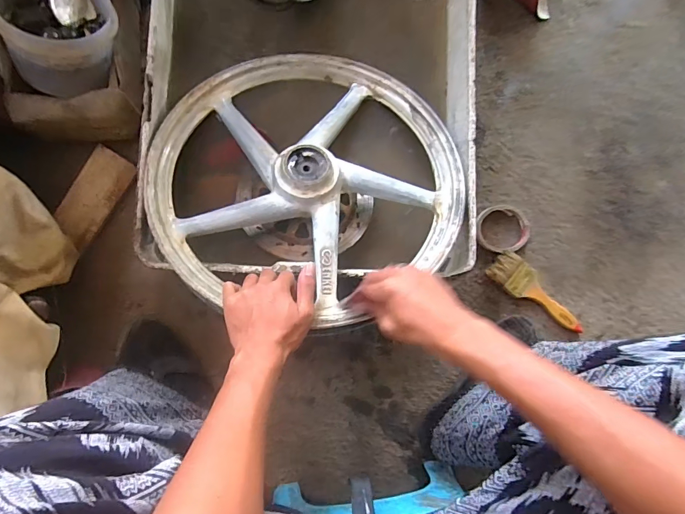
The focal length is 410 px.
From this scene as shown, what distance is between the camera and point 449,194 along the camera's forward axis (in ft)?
1.951

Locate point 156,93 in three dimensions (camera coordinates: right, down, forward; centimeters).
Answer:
(-28.0, -24.5, 58.3)

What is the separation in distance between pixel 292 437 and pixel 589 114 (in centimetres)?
78.0

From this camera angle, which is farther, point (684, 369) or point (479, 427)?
point (479, 427)

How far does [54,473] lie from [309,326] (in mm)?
274

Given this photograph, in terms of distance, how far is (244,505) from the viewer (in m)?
0.278

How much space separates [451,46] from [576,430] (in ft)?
1.910

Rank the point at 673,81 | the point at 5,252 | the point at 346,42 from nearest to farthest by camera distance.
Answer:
the point at 5,252 → the point at 346,42 → the point at 673,81

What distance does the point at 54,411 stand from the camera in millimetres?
332

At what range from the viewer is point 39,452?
0.252m

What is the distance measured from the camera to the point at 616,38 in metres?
0.816

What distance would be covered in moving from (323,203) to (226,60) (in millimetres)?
366

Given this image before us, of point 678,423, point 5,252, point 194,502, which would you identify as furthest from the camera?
point 5,252

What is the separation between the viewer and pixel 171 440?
0.396 meters

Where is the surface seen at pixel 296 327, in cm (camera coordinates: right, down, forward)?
(-5.3, 8.0, 45.2)

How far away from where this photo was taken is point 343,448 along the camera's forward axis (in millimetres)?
665

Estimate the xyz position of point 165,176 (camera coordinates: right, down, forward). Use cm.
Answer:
(-25.6, -11.5, 56.0)

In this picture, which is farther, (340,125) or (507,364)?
(340,125)

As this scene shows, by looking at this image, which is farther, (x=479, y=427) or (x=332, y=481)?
(x=332, y=481)

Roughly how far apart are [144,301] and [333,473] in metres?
0.415

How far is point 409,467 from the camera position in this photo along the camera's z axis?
2.222ft

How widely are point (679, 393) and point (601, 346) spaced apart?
15.6 cm

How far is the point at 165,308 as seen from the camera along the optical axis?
64.2 cm
